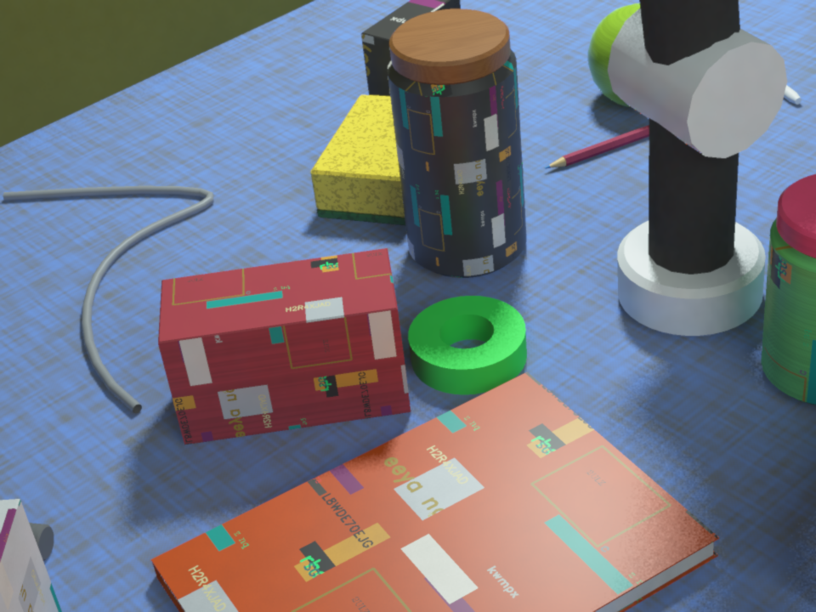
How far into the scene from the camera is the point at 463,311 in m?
0.838

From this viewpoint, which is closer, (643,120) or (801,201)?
(801,201)

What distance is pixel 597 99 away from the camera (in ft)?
3.472

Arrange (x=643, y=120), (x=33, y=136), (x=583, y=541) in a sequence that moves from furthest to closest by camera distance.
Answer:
1. (x=33, y=136)
2. (x=643, y=120)
3. (x=583, y=541)

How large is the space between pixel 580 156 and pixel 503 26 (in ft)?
0.590

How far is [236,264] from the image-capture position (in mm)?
933

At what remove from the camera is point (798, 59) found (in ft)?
3.534

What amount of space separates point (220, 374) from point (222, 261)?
183 mm

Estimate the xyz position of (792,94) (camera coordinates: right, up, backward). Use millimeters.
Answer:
(277, 152, -1022)

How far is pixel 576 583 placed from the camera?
2.206 ft

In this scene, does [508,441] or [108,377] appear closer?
[508,441]

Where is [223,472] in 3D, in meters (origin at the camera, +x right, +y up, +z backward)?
(-0.101, -0.091, -0.777)

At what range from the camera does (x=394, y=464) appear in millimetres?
749

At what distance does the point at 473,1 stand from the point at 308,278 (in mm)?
505

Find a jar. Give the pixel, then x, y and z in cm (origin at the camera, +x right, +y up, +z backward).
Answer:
(458, 141), at (3.0, 9.6, -82.9)

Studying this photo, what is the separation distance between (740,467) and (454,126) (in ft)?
0.831

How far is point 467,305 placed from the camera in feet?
2.765

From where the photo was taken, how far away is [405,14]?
1041 mm
